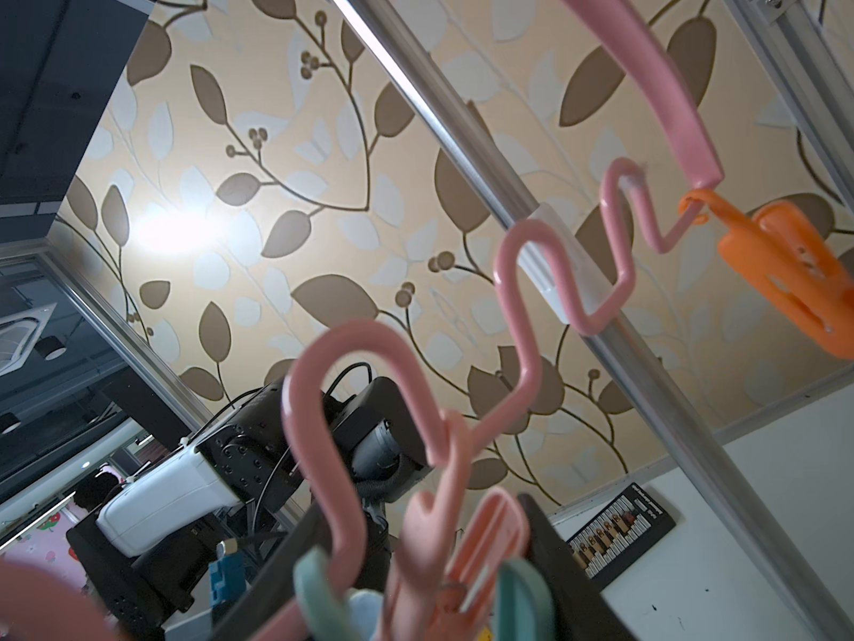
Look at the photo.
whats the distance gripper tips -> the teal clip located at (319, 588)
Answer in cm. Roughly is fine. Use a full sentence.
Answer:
The gap from the gripper tips to the teal clip located at (319, 588) is around 3 cm.
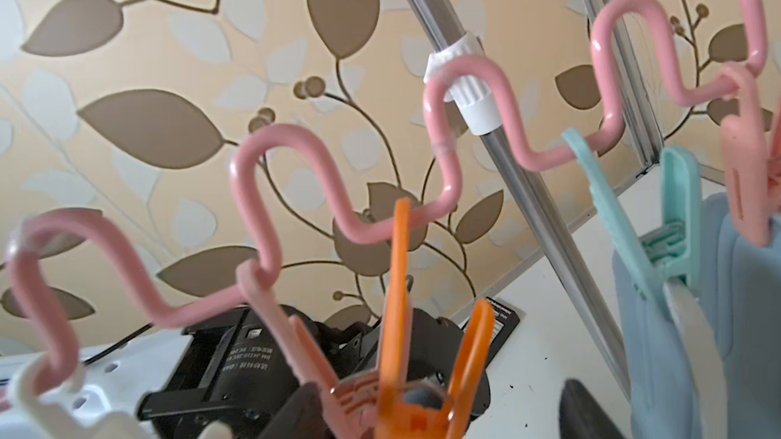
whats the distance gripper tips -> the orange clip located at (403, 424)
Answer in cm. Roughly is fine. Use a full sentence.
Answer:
The gap from the gripper tips to the orange clip located at (403, 424) is around 1 cm.
